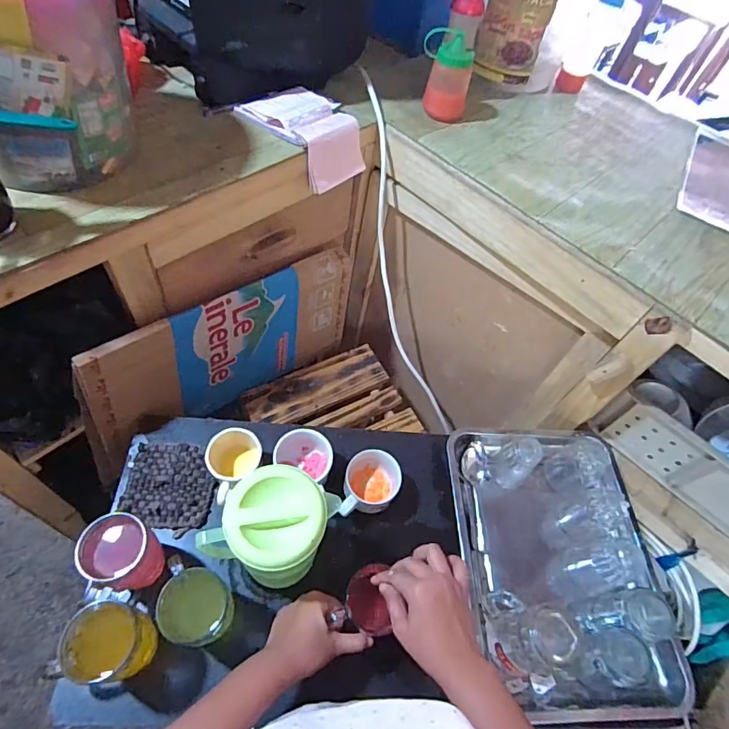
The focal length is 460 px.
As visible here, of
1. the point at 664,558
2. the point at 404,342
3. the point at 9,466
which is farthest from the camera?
the point at 404,342

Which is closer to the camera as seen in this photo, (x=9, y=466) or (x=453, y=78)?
(x=9, y=466)

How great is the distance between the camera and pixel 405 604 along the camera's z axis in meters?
0.486

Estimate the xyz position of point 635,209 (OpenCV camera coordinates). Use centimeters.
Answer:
(43.7, -25.0, 73.7)

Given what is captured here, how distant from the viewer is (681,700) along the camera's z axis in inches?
23.76

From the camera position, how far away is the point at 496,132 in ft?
2.632

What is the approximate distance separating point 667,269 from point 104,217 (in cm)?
76.9

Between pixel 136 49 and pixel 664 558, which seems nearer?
pixel 136 49

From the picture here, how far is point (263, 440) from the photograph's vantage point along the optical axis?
0.676 m

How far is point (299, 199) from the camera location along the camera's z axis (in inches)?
29.95

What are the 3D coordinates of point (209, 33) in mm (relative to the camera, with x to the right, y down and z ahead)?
(-229, -490, 659)

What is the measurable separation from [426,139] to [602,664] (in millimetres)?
792

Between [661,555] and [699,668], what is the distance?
0.561m

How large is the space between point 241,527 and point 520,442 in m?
0.430

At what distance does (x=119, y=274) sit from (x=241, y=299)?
0.660 feet

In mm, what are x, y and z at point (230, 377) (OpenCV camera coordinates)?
(-256, 23, 863)

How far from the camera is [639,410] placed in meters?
0.781

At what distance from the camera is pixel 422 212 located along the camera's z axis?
2.709 ft

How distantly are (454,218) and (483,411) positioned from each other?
0.445 metres

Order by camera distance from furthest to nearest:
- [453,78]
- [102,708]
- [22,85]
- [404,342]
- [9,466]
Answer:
[404,342] > [453,78] > [9,466] > [102,708] > [22,85]

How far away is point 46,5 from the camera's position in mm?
443

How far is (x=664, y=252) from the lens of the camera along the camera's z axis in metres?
0.676

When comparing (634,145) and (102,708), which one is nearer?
(102,708)
